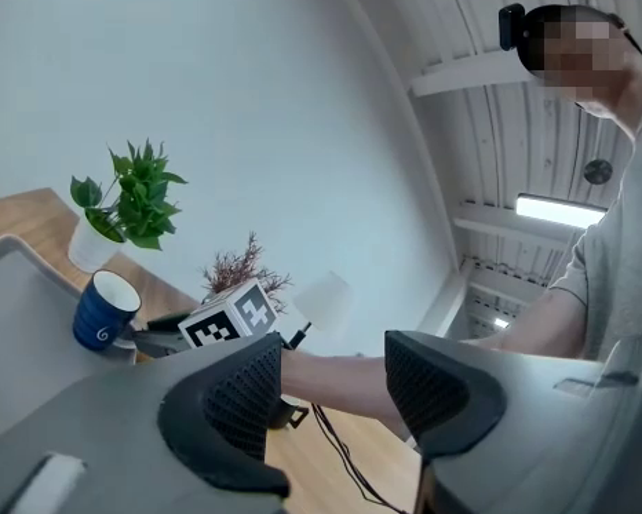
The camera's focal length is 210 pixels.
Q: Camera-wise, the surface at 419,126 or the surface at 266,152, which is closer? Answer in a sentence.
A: Between the surface at 419,126 and the surface at 266,152, the one more in the foreground is the surface at 266,152.
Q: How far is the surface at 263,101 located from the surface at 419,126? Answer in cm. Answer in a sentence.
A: The surface at 263,101 and the surface at 419,126 sit about 134.0cm from each other.
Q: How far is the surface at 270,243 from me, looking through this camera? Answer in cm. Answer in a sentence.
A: In this image, the depth of the surface at 270,243 is roughly 123.6cm.
